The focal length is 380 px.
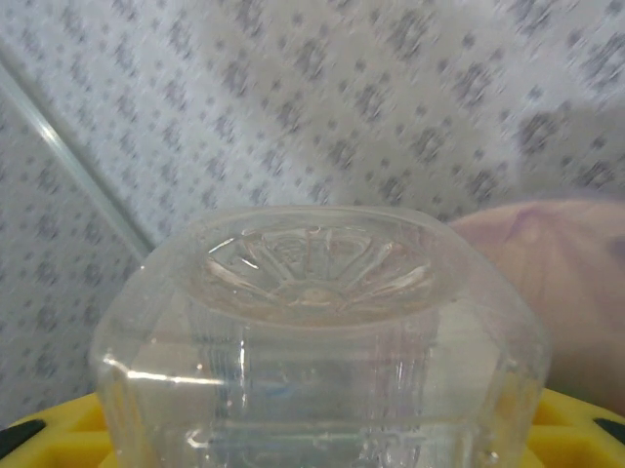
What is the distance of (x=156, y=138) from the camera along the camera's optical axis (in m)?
0.644

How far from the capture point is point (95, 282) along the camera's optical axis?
79.2cm

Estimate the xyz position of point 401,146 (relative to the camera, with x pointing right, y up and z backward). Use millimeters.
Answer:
(112, 111, -483)

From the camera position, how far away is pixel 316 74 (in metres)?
0.461

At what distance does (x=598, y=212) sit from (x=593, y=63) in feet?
0.515

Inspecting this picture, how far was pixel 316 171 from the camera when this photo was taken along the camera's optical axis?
562 mm

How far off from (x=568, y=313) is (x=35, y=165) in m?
0.853

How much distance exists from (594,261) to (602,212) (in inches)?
2.02

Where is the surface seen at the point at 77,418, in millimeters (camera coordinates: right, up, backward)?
(-40, -31, -64)

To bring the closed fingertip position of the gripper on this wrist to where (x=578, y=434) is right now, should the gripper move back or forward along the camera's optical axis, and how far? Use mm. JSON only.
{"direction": "back", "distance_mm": 35}

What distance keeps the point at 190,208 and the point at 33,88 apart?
0.342 meters

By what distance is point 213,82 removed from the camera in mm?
525

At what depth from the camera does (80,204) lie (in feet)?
2.512

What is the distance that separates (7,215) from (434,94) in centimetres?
71.8

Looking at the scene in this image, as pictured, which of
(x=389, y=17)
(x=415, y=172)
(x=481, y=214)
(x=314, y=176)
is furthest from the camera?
(x=314, y=176)

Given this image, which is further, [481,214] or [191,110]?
[191,110]

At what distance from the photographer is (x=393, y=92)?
441 millimetres

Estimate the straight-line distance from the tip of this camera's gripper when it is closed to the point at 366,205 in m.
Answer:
0.487

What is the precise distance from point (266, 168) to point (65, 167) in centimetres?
43.2

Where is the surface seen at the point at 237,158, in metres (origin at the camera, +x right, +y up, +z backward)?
(-0.120, 0.121, -0.604)

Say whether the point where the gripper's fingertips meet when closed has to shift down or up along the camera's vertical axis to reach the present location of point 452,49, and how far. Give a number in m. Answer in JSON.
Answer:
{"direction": "up", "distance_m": 0.226}

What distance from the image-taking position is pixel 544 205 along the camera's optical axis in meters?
0.318

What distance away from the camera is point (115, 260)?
2.727ft

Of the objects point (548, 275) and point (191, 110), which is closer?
point (548, 275)

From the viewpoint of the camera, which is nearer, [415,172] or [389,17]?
[389,17]

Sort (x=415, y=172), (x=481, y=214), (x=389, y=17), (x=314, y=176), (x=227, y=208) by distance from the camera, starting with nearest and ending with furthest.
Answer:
(x=481, y=214), (x=389, y=17), (x=415, y=172), (x=314, y=176), (x=227, y=208)

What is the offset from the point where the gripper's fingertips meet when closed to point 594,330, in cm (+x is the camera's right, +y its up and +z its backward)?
(27.1, -5.8, -27.3)
